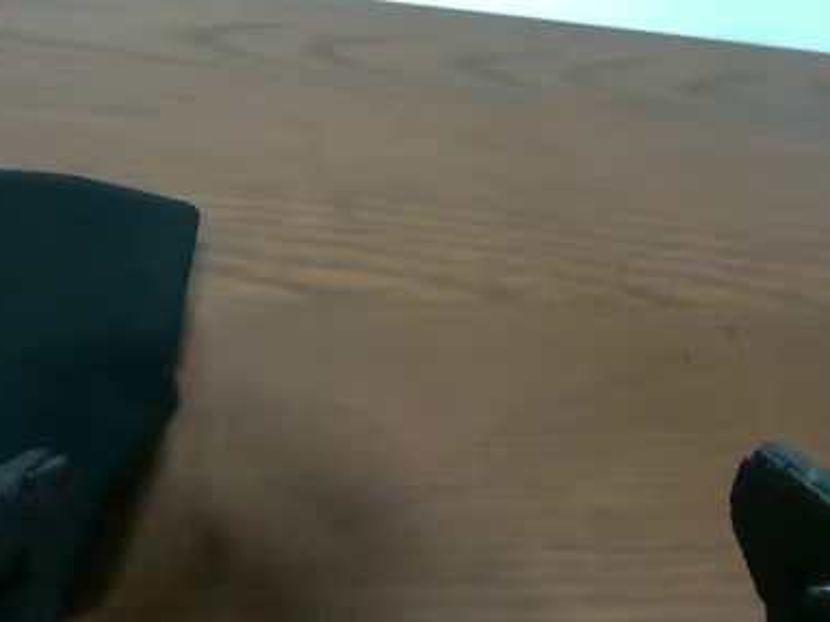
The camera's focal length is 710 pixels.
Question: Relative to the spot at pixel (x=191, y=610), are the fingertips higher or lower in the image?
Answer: higher

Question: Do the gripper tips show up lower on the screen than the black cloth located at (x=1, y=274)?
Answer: yes

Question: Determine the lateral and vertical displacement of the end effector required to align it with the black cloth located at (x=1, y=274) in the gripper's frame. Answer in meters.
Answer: left by 0.135 / down by 0.042

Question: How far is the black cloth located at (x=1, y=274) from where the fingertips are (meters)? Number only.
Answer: 0.194

